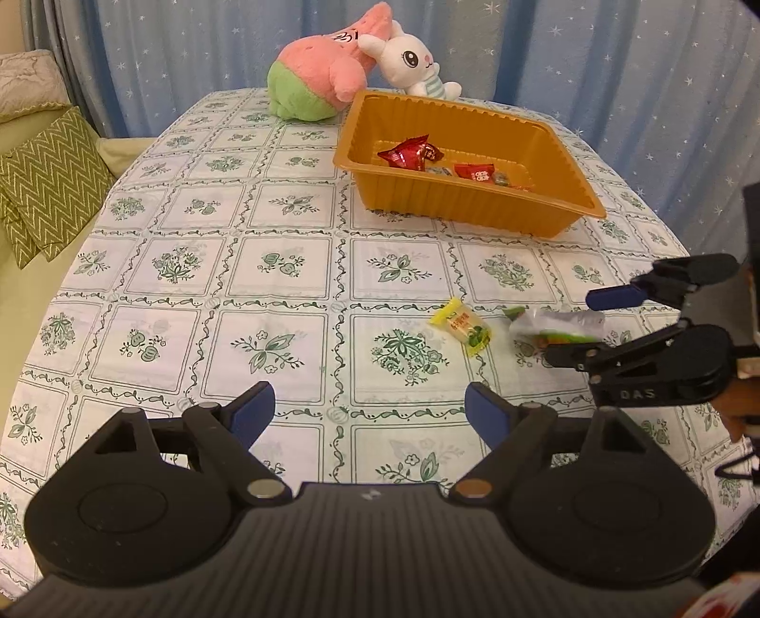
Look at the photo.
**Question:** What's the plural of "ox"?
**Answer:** Oxen

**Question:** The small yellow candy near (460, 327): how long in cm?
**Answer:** 4.6

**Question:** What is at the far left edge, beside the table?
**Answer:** It is a light-coloured sofa with cushions, one of them with a green zigzag pattern.

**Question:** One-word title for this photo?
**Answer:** Candy

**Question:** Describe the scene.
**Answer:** A table with a green-and-white floral cloth holds an orange plastic tray with red-wrapped items inside, and a small yellow packet lies in front of it. Two plush toys sit at the back against starry blue curtains. A gripper is in the foreground, and another one reaches in from the right holding a shiny packet.

